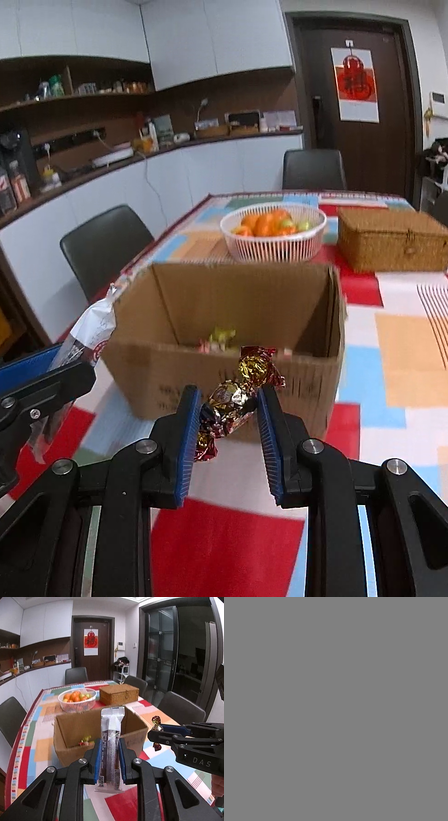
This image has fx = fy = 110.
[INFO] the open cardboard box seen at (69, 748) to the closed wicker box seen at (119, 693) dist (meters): 0.51
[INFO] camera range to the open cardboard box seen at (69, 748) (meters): 0.19
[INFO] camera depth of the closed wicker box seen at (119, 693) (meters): 0.65
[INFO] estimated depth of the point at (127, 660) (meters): 2.20
